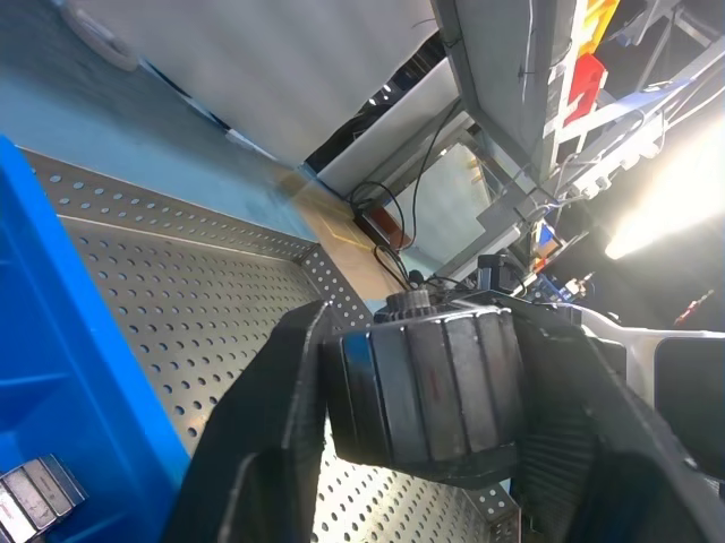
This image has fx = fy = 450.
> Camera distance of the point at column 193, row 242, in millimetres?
Close to 395 millimetres.
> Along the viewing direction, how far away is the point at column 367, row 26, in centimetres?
The depth is 74.3 centimetres.
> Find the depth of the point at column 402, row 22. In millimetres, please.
Looks like 777 millimetres.
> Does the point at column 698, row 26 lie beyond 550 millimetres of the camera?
yes
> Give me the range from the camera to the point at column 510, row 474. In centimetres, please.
That's 8.2 centimetres.
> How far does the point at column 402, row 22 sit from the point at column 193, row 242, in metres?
Just about 0.607 metres.
